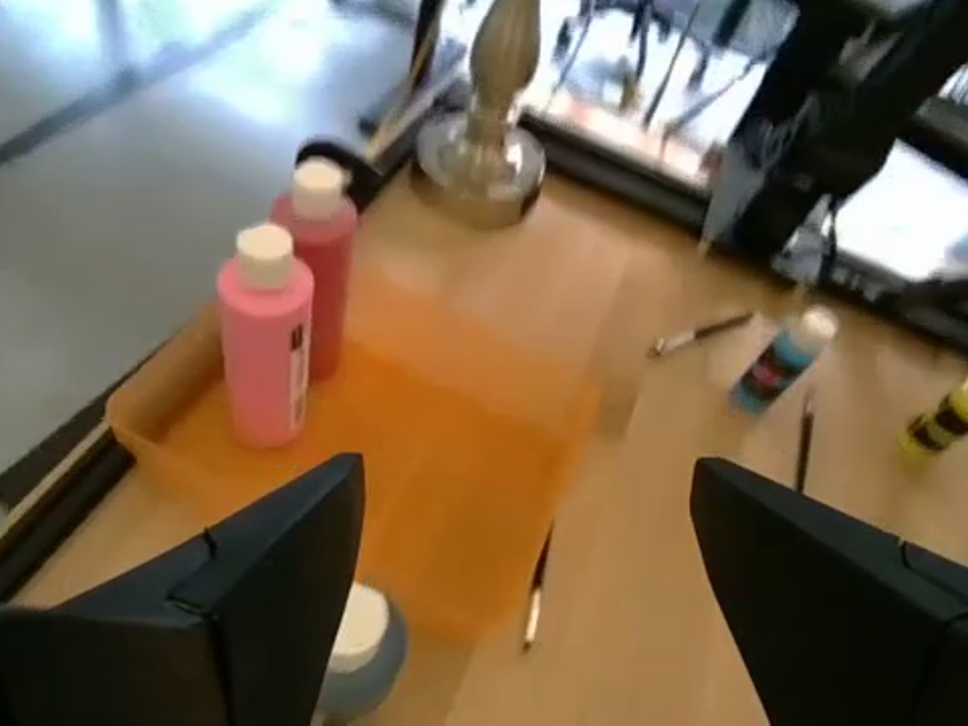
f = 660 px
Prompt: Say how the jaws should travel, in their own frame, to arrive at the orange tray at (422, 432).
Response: left: 42 mm; down: 147 mm; forward: 329 mm

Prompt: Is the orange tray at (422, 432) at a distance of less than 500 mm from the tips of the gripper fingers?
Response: yep

